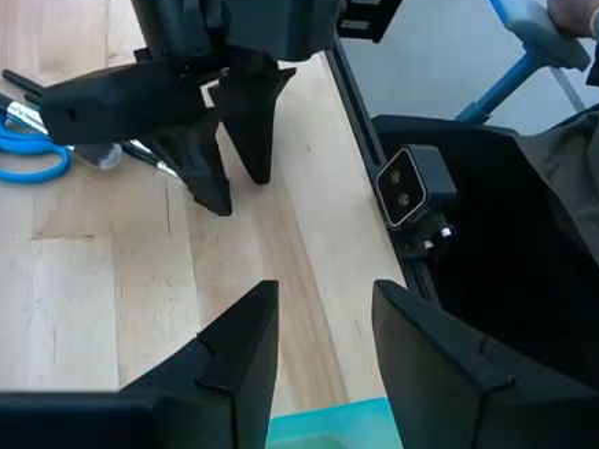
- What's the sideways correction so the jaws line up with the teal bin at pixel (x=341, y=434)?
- 0.7in to the right
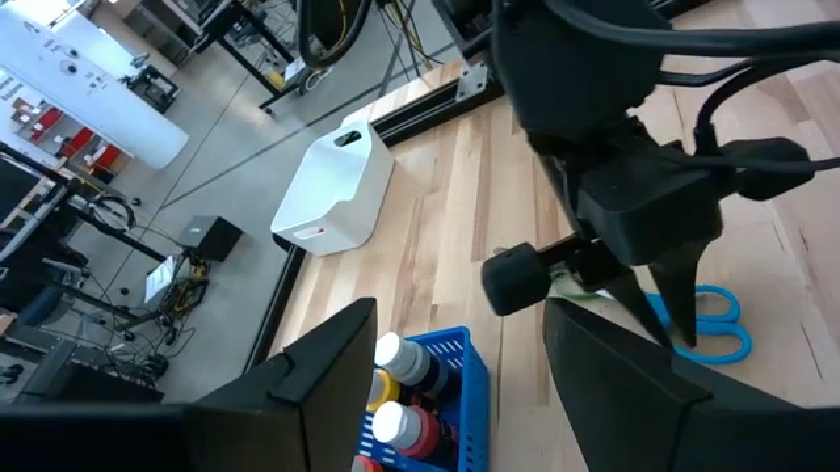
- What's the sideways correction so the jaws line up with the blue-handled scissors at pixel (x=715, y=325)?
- 7.5in to the right
